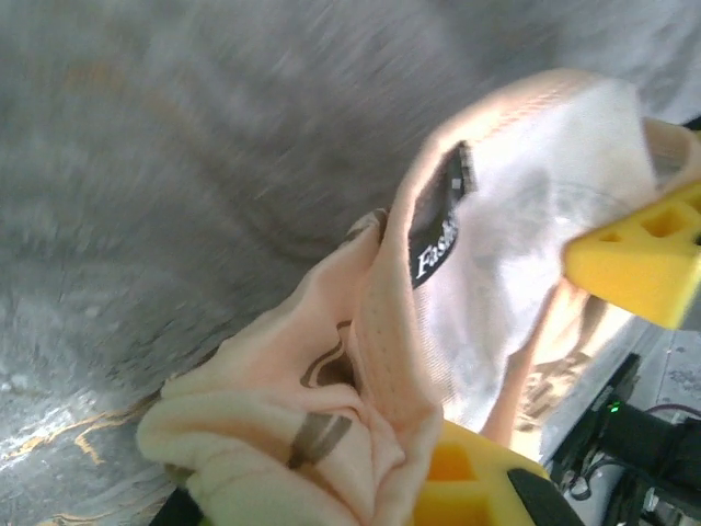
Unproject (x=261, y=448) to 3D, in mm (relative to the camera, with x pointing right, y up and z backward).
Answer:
(-16, -30, -70)

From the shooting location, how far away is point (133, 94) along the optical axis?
0.322 ft

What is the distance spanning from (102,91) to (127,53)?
1.0 cm

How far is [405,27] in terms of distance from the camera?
0.146 metres

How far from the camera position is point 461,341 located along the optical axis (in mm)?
118

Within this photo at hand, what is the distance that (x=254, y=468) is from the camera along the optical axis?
6.4cm

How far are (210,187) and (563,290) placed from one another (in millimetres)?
118

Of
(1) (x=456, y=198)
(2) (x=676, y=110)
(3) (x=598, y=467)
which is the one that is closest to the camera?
(1) (x=456, y=198)

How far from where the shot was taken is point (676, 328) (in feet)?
0.435

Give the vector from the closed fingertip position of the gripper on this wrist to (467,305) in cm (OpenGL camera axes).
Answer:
(3.0, 2.3, -2.7)

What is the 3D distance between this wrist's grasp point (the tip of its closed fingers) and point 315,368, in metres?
0.016

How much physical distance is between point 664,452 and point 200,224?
498 mm

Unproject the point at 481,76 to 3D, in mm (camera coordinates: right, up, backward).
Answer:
(53, 79, -180)

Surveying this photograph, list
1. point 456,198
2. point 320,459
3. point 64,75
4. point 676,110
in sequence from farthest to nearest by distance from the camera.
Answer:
point 676,110, point 456,198, point 64,75, point 320,459

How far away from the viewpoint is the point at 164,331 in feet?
0.391

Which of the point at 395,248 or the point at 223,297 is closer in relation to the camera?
the point at 395,248

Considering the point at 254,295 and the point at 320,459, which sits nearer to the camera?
the point at 320,459

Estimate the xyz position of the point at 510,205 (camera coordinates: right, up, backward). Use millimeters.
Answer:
(46, 17, -126)

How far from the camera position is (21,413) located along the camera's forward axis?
0.332 ft

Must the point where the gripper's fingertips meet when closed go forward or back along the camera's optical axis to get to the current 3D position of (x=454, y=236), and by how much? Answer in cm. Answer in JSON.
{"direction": "forward", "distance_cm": 2.1}

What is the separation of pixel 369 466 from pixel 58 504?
0.100 m

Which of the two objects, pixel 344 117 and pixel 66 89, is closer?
pixel 66 89

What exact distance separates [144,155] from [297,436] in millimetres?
76

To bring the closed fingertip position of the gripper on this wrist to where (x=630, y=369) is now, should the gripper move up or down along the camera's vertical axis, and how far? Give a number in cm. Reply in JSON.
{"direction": "down", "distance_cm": 9.1}

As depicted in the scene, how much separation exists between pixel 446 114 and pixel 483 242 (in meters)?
0.072

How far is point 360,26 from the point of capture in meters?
0.134

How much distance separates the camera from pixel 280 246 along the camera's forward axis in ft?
0.449
